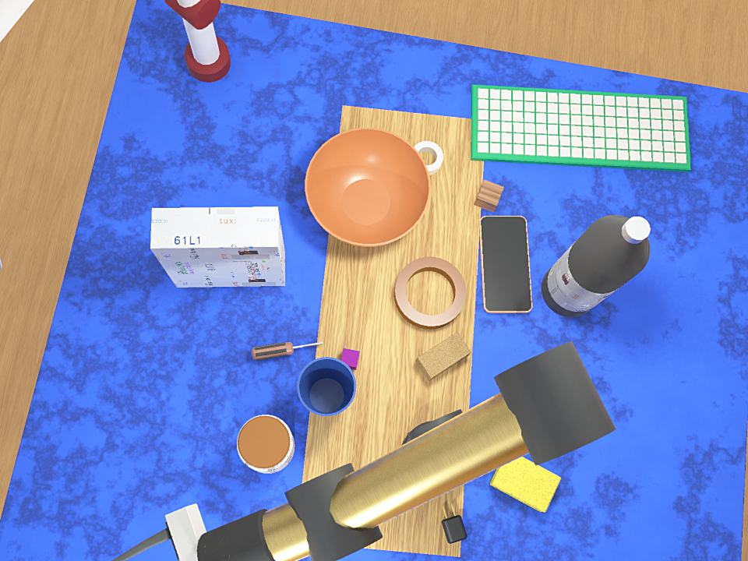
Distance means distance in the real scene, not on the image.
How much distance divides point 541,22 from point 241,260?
1.504 m

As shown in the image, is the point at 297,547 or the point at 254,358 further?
the point at 254,358

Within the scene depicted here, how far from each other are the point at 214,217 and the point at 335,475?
1.327 feet

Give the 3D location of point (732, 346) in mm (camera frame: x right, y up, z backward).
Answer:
(556, -102, -1346)

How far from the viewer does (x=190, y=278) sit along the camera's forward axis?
4.179ft

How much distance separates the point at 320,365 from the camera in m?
1.223

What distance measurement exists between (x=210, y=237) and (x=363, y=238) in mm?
284

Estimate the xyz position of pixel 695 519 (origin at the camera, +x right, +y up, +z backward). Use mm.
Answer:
(473, -352, -1276)

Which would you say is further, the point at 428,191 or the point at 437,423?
the point at 428,191

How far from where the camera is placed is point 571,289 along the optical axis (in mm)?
1227

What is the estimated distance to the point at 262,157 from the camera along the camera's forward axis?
4.540ft

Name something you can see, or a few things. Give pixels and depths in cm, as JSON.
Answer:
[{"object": "jar", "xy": [266, 444], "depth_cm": 117.1}, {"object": "box", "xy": [442, 356], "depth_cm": 128.2}]

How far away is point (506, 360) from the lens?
132.1 centimetres

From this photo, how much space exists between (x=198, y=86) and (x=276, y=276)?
36.4cm

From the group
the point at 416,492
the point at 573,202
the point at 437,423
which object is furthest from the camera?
the point at 573,202

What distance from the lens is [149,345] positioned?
129.8 centimetres

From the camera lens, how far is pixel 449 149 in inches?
55.22

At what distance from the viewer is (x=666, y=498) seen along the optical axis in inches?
50.45
